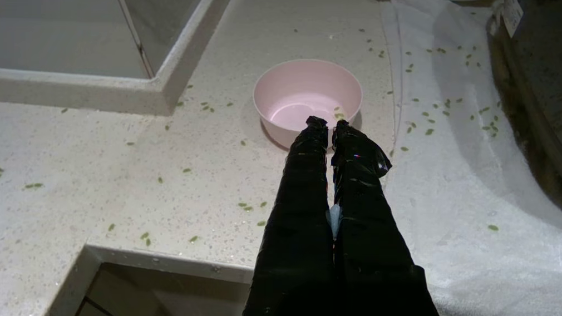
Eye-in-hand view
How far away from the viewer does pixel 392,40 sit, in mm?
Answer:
458 mm
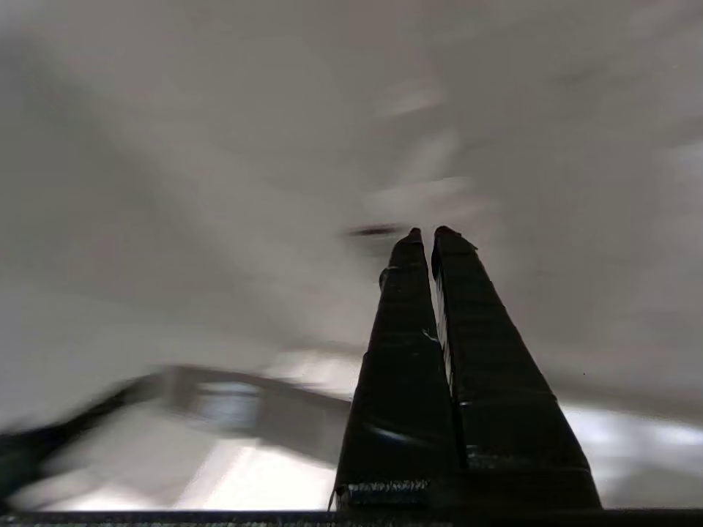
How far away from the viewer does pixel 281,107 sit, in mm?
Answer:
489 mm
